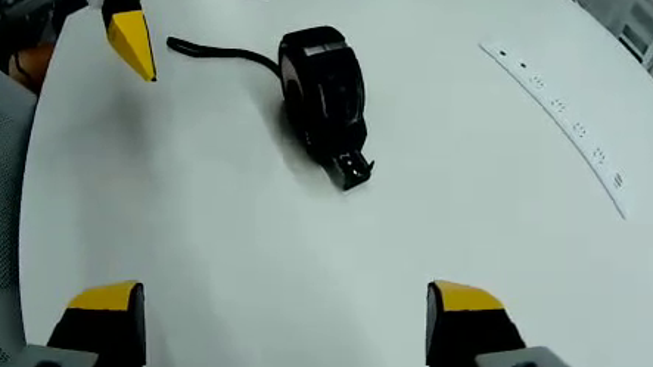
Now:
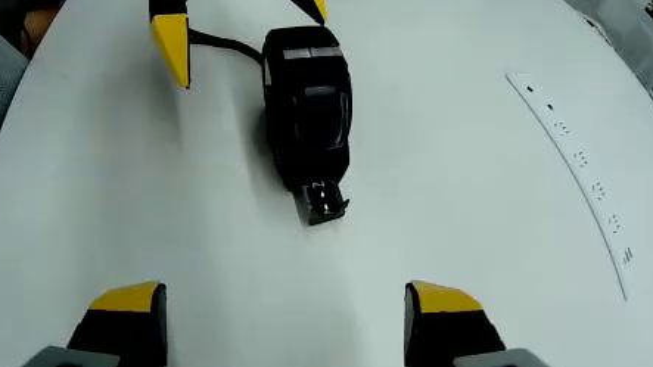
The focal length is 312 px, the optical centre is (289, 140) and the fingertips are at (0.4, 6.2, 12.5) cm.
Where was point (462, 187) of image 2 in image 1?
[459, 144]
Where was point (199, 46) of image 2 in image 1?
[207, 59]
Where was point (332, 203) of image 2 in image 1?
[360, 168]
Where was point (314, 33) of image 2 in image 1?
[323, 31]
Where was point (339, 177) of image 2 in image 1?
[360, 146]
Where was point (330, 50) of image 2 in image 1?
[340, 44]
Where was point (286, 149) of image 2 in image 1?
[316, 129]
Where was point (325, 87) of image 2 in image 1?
[341, 74]
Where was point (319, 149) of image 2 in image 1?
[339, 127]
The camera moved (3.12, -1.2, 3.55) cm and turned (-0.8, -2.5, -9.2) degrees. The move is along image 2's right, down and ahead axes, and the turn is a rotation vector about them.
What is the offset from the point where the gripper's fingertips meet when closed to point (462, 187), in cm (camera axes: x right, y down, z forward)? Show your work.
Match in image 1: (459, 144)
Lens distortion: too large to triangulate
Depth by eye ≈ 21.3 cm
Right of the camera ≈ 13.4 cm
Down from the camera ≈ 3.7 cm
From the fingertips = (right, down, depth) - fingertips = (13.4, 3.7, 21.3) - (0.4, 6.2, 12.5) = (13.0, -2.5, 8.8) cm
Between the fingers? no
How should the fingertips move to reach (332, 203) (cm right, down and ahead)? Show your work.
Match in image 1: (360, 168)
Lens distortion: small
Corrected for the turn = (360, 168) rotated by (0.8, 2.5, 9.2) degrees = (369, 176)
Shift in x = 369 - 332 = 37 px
Pixels from centre = 369 - 289 = 80 px
Depth = (focal length · move right - pixels from centre · move ahead) / shift = (312 · 3.12 - 80 · 3.55) / 37 = (973.44 - 284) / 37 = 689.44 / 37 = 18.6 cm
Right of the camera = (x - centre x) · depth / focal length = (332 - 289) · 18.6 / 312 = 2.6 cm
Down from the camera = (y - centre y) · depth / focal length = (203 - 140) · 18.6 / 312 = 3.8 cm
From the fingertips = (right, down, depth) - fingertips = (2.6, 3.8, 18.6) - (0.4, 6.2, 12.5) = (2.2, -2.4, 6.1) cm
Between the fingers? no
